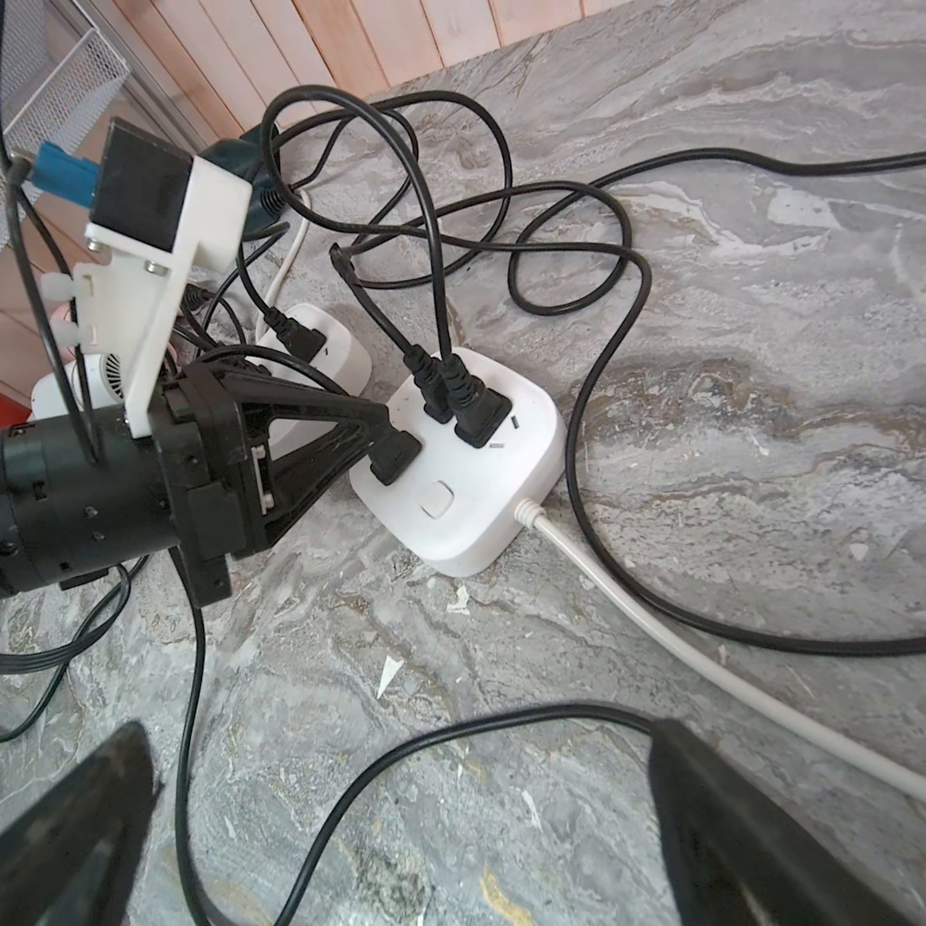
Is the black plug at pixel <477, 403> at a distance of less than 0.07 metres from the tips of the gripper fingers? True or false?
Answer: false
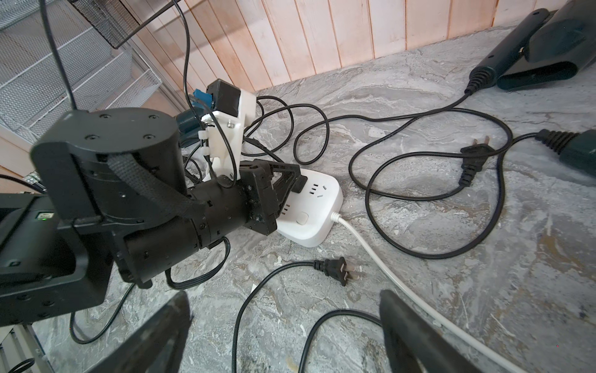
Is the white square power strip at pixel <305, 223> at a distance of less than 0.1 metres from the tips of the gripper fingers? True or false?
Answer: false
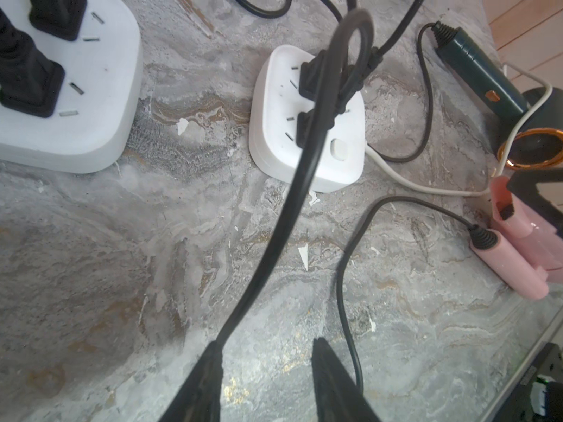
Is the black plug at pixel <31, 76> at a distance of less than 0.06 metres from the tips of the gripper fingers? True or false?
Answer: false
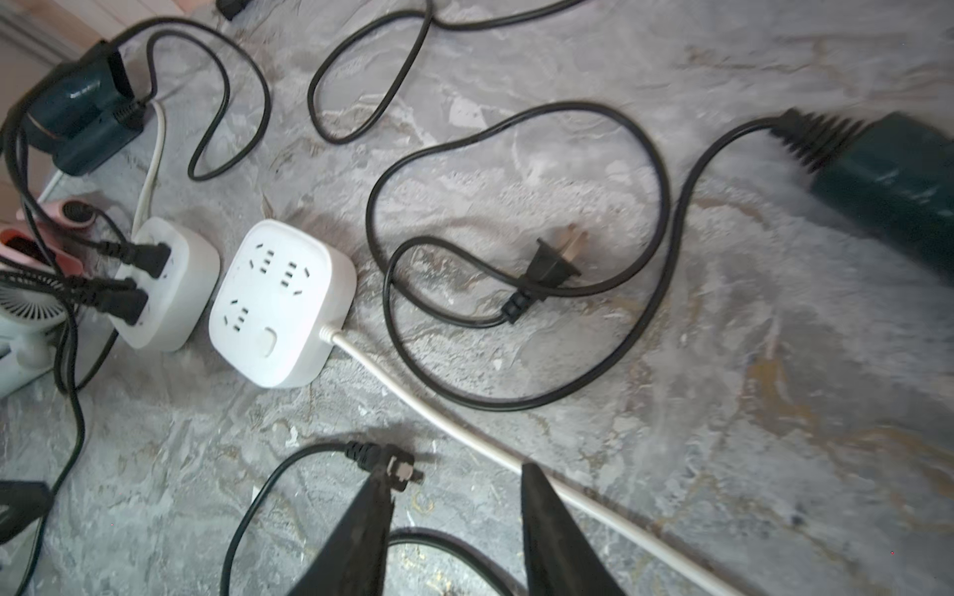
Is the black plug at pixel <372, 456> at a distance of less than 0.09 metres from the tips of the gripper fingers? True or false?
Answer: false
